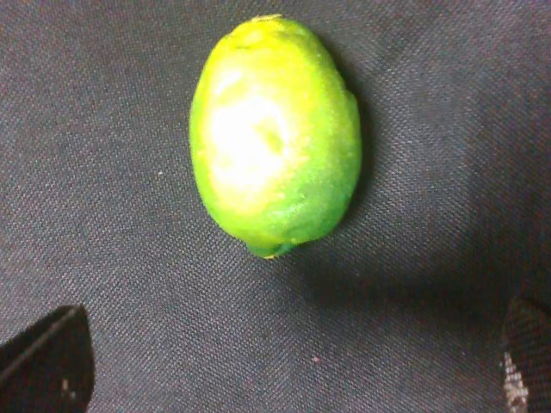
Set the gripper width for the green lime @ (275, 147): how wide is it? 64 millimetres
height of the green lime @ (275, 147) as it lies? 58 millimetres
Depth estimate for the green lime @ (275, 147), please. 172 millimetres
